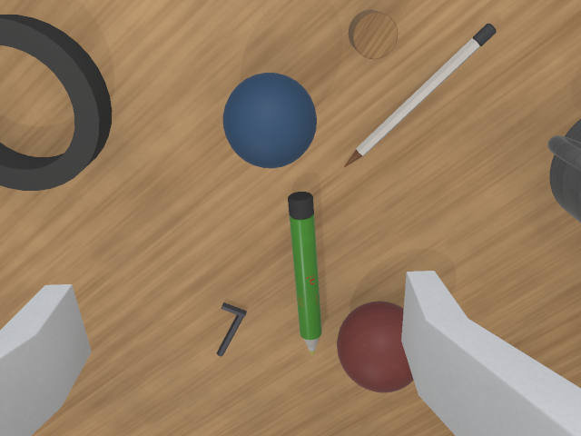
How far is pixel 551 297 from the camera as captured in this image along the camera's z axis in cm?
38.5

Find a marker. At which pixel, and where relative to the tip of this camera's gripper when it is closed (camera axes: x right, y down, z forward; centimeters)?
[305,266], offset (2.3, 1.2, 23.0)

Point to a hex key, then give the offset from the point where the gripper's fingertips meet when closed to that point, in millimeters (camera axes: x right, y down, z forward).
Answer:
[232,327], offset (-35, 65, 270)

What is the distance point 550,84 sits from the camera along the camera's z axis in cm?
31.0

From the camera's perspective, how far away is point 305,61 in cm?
30.3

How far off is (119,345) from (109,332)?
1.5 cm

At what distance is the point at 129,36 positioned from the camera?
11.62 inches

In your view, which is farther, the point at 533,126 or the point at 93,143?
the point at 533,126

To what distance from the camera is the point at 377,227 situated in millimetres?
356

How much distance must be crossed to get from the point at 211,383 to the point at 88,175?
210mm

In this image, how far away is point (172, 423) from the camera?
17.52 inches

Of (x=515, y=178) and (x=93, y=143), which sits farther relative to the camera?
(x=515, y=178)

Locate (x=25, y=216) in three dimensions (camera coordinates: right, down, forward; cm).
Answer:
(-19.3, -0.1, 34.9)

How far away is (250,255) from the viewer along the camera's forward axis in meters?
0.365

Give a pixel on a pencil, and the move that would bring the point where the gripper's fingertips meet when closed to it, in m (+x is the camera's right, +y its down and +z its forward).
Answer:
[424,92], offset (0.097, -0.104, 0.185)

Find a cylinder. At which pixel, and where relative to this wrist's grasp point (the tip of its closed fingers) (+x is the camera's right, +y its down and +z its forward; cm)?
[373, 34], offset (5.9, -12.8, 15.2)

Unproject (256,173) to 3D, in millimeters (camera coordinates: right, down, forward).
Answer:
(-24, -31, 336)

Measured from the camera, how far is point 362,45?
0.274m

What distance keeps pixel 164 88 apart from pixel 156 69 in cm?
1.3

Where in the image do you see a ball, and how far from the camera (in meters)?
[270,120], 0.263 meters

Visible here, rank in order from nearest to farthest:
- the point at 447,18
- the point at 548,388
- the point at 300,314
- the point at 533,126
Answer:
the point at 548,388, the point at 447,18, the point at 533,126, the point at 300,314

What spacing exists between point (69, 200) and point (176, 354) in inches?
6.18
